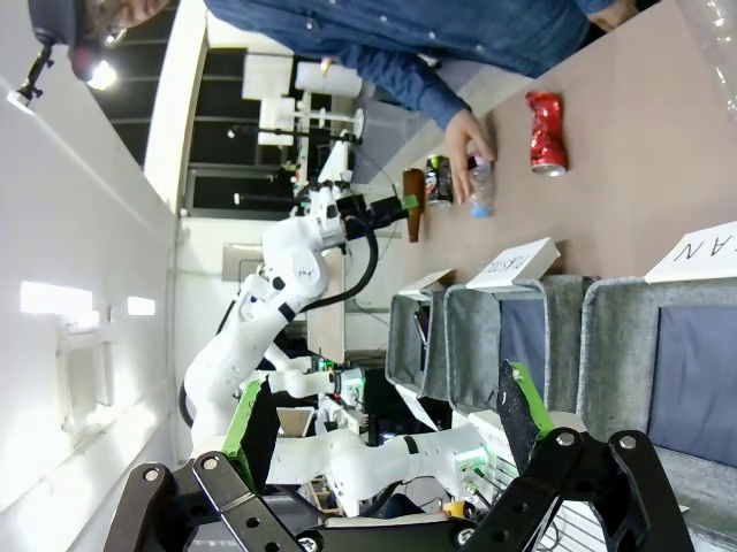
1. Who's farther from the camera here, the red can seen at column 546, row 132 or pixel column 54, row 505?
pixel column 54, row 505
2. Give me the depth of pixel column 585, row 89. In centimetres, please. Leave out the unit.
50.2
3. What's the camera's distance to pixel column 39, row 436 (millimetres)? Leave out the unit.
1704
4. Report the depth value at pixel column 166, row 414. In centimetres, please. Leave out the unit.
455.0
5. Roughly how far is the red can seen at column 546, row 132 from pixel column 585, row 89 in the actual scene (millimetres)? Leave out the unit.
92
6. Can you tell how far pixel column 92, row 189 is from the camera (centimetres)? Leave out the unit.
265.8
